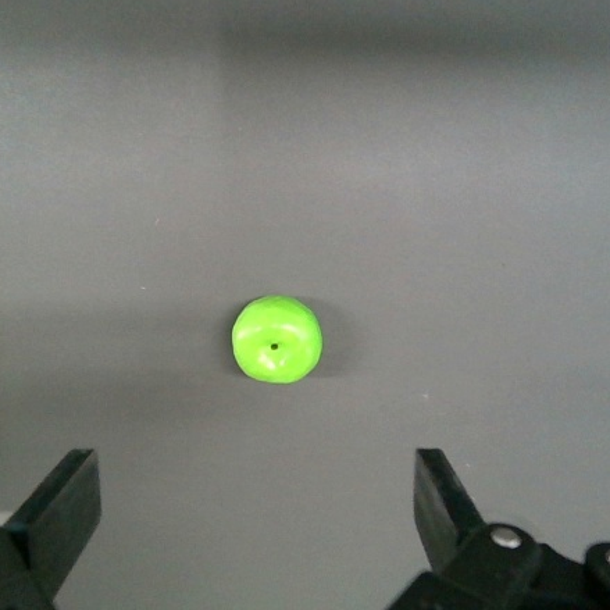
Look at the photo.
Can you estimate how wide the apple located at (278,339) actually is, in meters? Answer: Width-wise, the apple located at (278,339) comes in at 0.079 meters.
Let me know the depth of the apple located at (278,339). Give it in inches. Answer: The camera sees the apple located at (278,339) at a depth of 17.7 inches.
